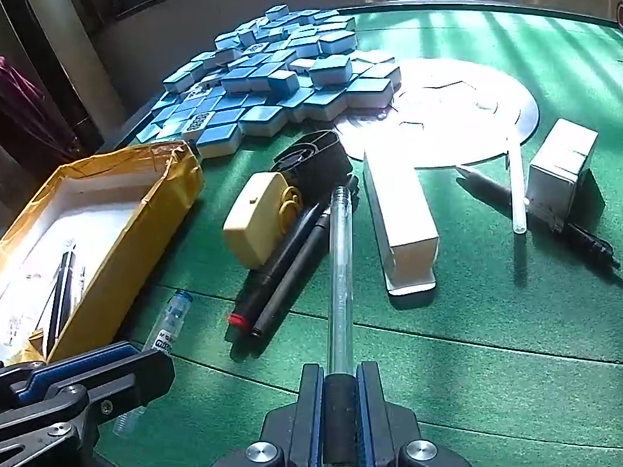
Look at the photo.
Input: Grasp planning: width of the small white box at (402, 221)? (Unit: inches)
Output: about 1.5 inches
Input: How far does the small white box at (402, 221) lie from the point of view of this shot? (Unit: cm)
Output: about 24.0 centimeters
